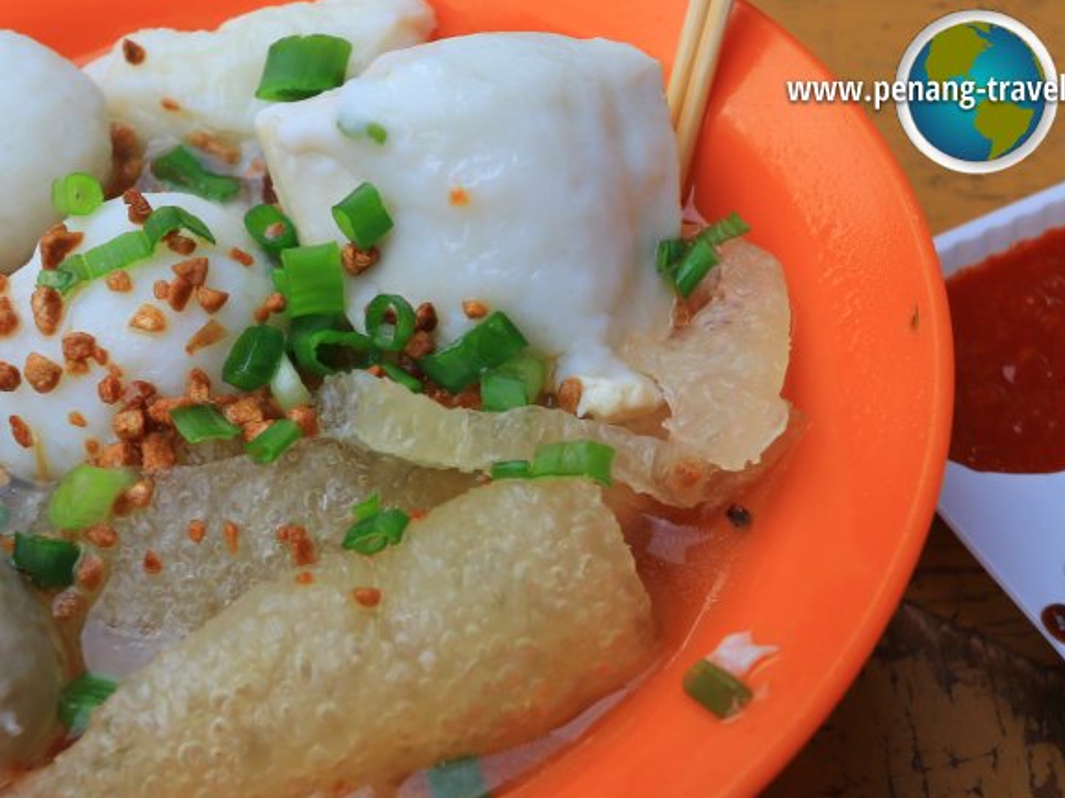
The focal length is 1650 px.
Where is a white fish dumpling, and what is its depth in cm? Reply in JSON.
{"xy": [503, 192], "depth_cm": 20.5}
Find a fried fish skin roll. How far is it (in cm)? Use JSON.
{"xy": [357, 672], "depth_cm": 18.0}
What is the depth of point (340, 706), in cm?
17.9
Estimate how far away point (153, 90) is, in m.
0.237
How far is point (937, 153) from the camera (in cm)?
27.4
